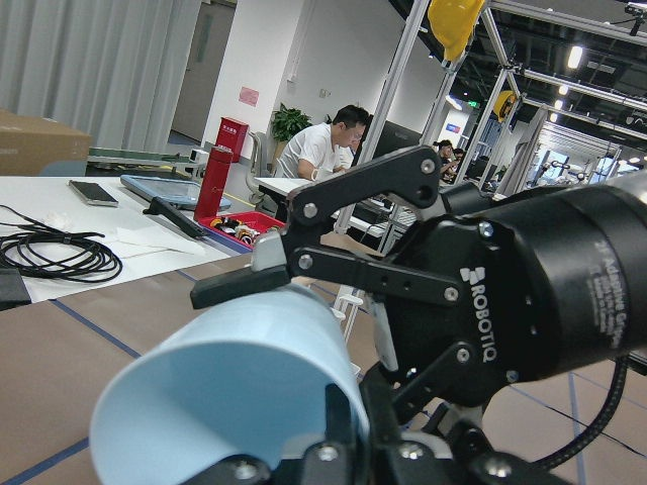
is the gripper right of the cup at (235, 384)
yes
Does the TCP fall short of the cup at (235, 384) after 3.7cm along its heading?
no
